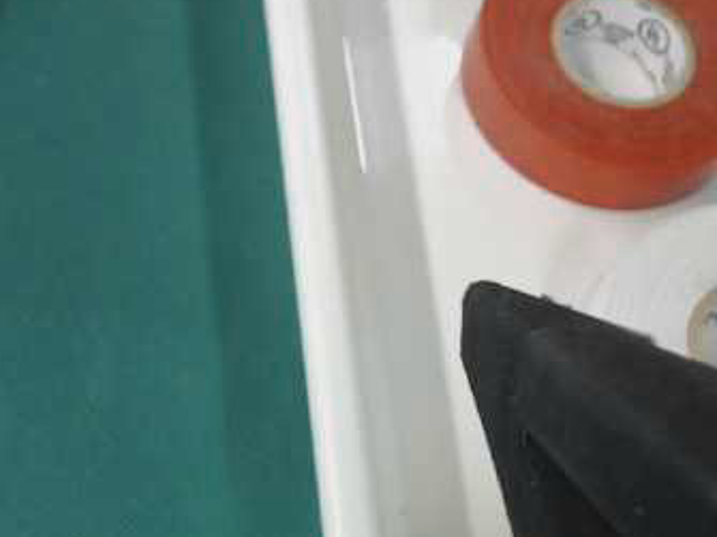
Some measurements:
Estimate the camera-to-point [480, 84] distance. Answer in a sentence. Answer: Point [480, 84] sits about 34.6 cm away.
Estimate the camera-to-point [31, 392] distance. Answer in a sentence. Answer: Point [31, 392] sits about 29.8 cm away.
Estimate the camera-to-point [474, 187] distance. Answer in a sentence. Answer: Point [474, 187] sits about 34.5 cm away.
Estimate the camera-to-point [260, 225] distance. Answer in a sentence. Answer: Point [260, 225] sits about 32.9 cm away.
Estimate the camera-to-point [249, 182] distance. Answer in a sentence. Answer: Point [249, 182] sits about 33.4 cm away.
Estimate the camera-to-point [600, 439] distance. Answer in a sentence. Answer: Point [600, 439] sits about 11.4 cm away.
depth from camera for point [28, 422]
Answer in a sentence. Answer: Point [28, 422] sits about 29.5 cm away.
